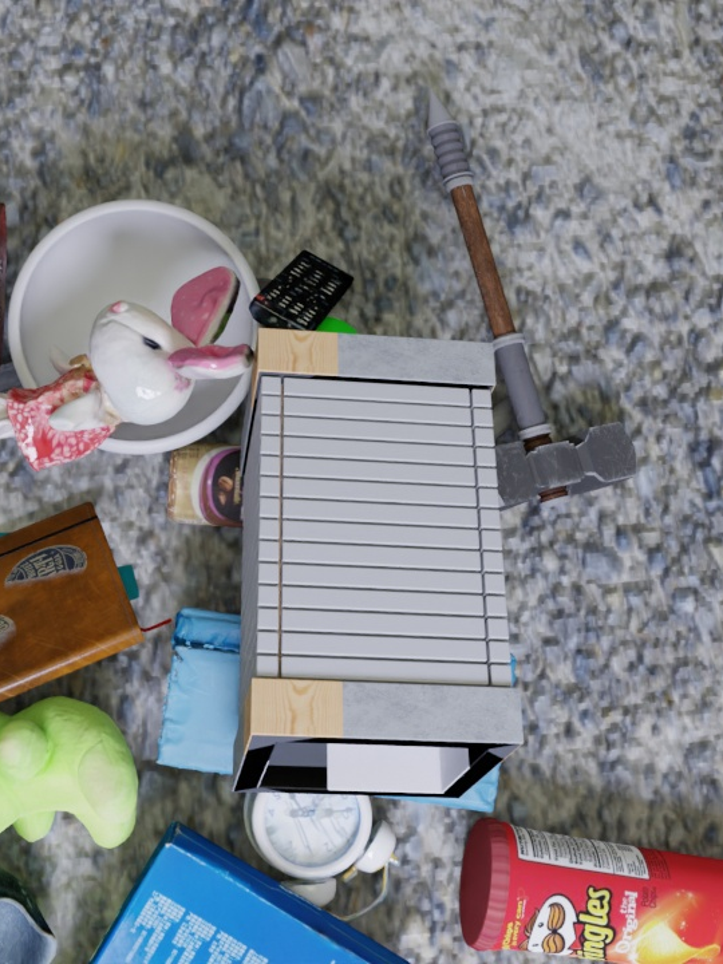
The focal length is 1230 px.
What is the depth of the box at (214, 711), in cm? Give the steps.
Edge pixels: (161, 720), (499, 768)
Physical size ~ 23.3 cm
Apparent size = sqrt((499 - 161)**2 + (768 - 720)**2) = 341 px
Distance = focal length * physical size / apparent size = 1230 * 23.3 / 341 = 84.0 cm
